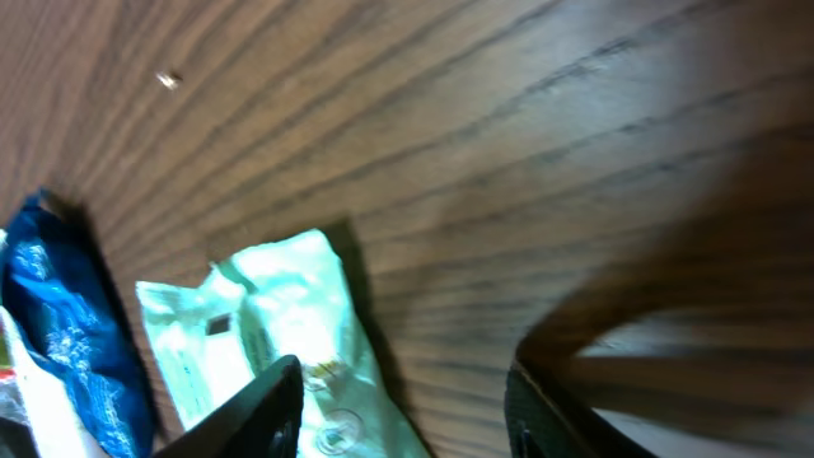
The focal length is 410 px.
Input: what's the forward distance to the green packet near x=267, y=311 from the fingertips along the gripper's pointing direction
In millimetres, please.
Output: Roughly 31 mm
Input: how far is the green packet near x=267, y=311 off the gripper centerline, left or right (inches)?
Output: Left by 1.6 in
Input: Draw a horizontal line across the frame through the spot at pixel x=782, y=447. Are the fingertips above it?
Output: Yes
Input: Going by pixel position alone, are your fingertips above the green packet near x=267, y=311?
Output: No
